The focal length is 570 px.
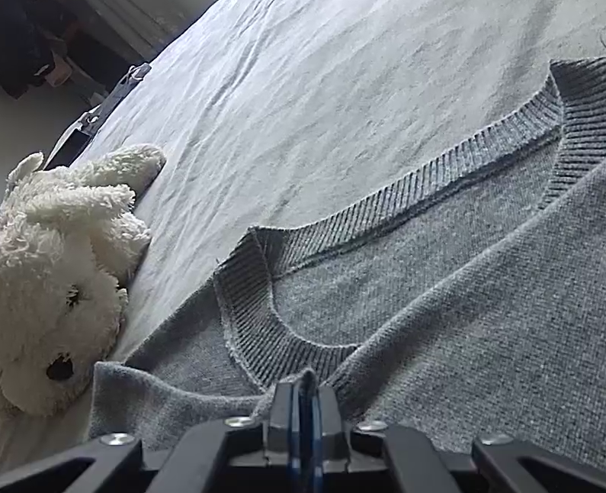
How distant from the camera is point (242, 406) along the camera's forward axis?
0.190 metres

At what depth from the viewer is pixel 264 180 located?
32.0 cm

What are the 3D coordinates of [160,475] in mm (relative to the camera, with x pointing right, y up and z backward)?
(-21, -34, -78)

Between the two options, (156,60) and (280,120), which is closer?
(280,120)

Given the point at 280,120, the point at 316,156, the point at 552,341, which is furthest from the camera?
the point at 280,120

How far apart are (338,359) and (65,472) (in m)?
0.115

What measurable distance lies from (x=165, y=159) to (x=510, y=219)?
426 millimetres

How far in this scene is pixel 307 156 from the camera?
30.4 cm

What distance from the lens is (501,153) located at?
18.1cm

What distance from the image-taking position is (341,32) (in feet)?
1.300

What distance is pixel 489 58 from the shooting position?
0.229m

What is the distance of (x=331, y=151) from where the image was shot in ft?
0.938

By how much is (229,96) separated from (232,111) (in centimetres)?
5.1

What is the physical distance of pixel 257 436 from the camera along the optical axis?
0.099 meters

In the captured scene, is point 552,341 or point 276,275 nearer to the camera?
point 552,341

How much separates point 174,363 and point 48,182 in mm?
295

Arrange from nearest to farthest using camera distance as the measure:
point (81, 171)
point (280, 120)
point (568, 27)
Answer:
1. point (568, 27)
2. point (280, 120)
3. point (81, 171)

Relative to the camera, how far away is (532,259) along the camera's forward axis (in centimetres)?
13.7

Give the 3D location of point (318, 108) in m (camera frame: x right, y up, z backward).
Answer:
(0.009, 0.083, -0.333)

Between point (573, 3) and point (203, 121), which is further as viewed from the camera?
point (203, 121)

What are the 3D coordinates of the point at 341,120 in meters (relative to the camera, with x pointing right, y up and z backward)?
(0.021, 0.068, -0.301)

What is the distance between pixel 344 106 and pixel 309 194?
0.223ft
